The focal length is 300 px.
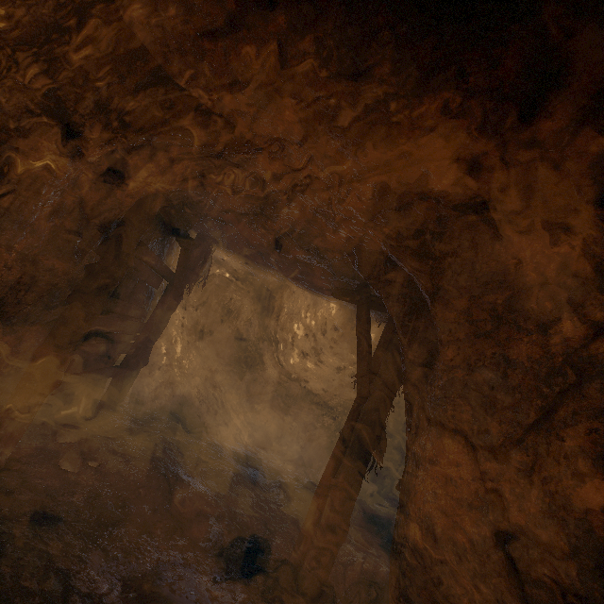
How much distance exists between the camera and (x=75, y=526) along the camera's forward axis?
3.46 meters

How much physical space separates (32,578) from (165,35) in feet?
15.0

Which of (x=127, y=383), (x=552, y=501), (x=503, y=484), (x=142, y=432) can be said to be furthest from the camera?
(x=127, y=383)

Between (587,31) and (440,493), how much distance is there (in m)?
3.43

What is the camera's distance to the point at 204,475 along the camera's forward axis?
5664mm

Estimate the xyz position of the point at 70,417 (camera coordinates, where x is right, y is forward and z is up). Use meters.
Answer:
(-4.12, 5.38, -2.06)

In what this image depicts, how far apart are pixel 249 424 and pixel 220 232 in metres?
5.51

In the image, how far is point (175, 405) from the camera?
8539 millimetres

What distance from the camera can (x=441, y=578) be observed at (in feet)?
8.98

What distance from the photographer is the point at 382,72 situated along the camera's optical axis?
189 cm

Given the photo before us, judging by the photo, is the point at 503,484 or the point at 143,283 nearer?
the point at 503,484

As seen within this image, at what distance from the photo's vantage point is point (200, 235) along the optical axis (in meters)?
7.21

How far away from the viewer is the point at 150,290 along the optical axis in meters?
6.89

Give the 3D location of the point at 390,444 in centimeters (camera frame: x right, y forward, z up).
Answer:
(267, 912, -429)

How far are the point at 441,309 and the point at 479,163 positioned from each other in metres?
1.62

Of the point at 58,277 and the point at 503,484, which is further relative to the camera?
the point at 58,277

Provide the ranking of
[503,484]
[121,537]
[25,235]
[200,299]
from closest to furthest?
[503,484]
[25,235]
[121,537]
[200,299]

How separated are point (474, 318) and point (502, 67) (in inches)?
89.5

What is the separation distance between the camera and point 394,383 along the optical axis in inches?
170

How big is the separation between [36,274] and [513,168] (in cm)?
482

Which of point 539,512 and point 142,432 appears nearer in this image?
point 539,512

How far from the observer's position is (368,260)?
4.39 meters

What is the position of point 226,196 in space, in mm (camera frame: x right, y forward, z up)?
(-1216, 4832, 1684)
